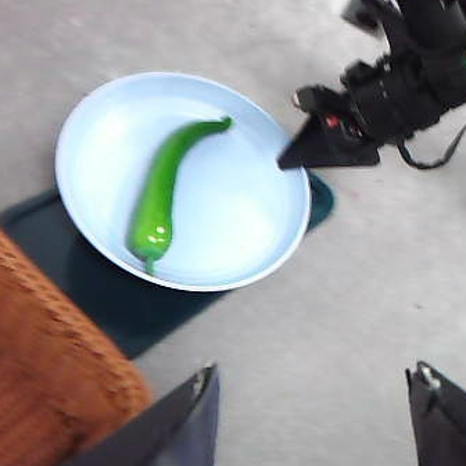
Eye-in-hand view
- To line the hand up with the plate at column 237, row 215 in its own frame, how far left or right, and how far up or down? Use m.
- Move the gripper 0.071 metres left and 0.090 metres down.
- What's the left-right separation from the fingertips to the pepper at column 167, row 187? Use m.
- Something like 0.127 metres left.
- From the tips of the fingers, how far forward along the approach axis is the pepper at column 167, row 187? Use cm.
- 40.6 centimetres in the pointing direction.
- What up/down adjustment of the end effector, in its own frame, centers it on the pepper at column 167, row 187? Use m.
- It's 0.060 metres down in the gripper's frame.
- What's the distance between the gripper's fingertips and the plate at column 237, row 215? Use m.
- 0.442 metres in a straight line.
